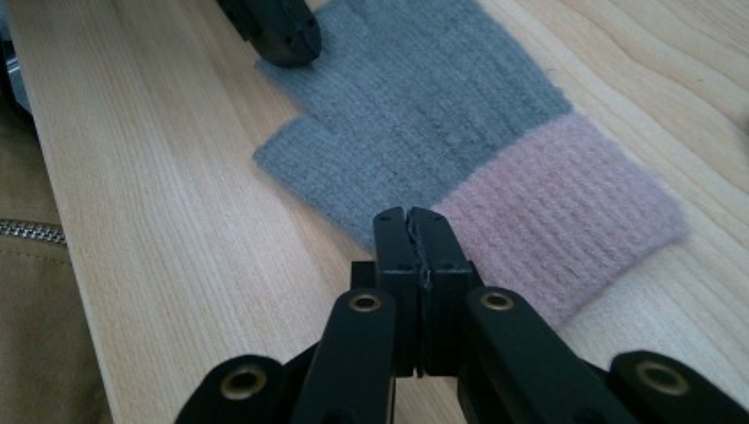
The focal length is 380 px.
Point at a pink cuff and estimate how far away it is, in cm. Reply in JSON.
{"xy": [566, 204], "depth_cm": 11.6}
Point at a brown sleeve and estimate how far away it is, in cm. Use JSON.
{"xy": [32, 264], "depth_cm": 15.8}
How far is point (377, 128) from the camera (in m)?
0.142
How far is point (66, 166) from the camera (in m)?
0.159
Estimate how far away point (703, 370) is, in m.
0.110
